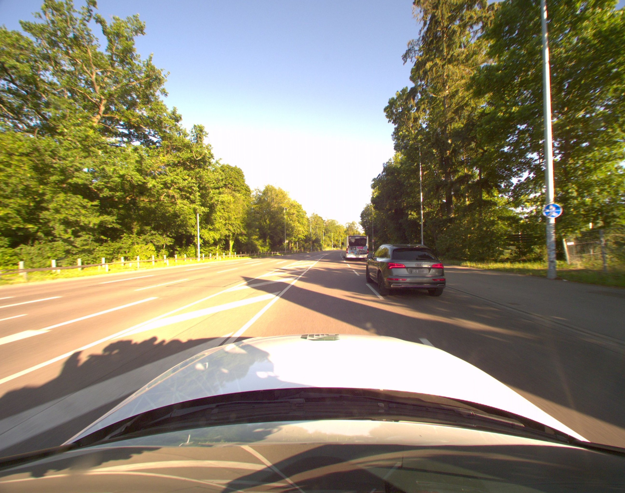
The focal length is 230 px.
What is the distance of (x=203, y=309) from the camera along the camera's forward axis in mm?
5876

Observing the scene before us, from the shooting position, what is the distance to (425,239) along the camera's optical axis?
2922 centimetres

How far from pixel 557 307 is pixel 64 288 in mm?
16906

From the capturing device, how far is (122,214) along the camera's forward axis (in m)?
23.1

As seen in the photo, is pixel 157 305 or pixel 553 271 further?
pixel 553 271

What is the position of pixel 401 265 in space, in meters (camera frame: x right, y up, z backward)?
(2.27, -0.54, -6.29)

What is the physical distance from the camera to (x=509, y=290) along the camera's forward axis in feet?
25.8

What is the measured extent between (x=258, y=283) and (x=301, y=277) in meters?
2.56

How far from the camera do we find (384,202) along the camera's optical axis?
31793 mm

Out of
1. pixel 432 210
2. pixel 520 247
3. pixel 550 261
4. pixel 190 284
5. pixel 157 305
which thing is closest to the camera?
pixel 157 305

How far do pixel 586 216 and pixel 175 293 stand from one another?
20.9 meters

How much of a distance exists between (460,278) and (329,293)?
705 centimetres

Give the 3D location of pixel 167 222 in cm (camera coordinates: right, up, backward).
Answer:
(-1724, 260, -2693)

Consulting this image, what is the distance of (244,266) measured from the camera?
2002 centimetres

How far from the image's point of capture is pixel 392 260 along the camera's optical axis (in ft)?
21.9

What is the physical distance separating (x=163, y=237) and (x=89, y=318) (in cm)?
2613

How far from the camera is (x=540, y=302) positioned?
6.24 meters

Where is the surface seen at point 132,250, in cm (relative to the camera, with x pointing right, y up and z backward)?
(-2197, -61, -2783)

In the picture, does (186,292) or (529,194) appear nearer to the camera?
(186,292)

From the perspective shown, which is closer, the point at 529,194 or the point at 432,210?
the point at 529,194

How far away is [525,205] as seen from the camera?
13442mm

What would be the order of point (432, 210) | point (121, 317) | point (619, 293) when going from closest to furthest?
point (121, 317)
point (619, 293)
point (432, 210)

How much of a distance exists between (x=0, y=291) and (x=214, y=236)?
77.2 feet
